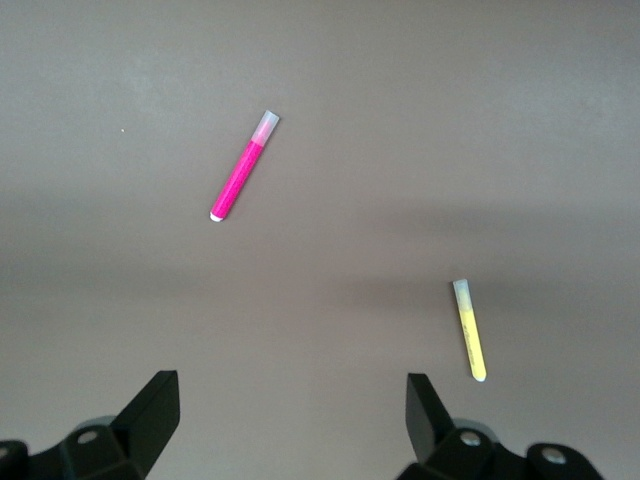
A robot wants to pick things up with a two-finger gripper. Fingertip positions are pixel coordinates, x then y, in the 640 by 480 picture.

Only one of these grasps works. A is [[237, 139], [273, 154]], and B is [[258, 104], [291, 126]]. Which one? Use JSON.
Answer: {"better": "A", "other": "off_balance"}

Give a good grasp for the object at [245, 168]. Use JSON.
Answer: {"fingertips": [[217, 156], [268, 181]]}

